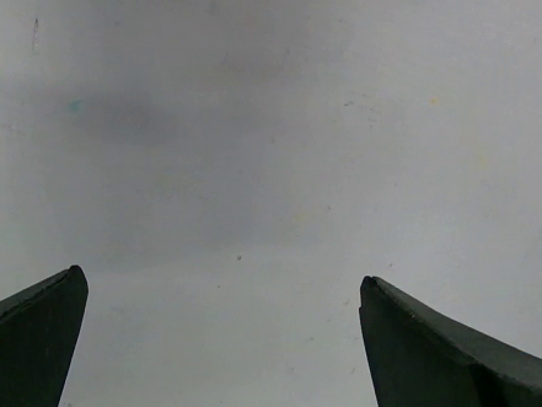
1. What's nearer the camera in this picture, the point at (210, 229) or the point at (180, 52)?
the point at (180, 52)
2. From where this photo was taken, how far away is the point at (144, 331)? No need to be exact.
288 mm
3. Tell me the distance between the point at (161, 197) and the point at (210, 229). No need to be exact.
37 mm
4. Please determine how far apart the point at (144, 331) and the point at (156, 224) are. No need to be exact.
75 mm
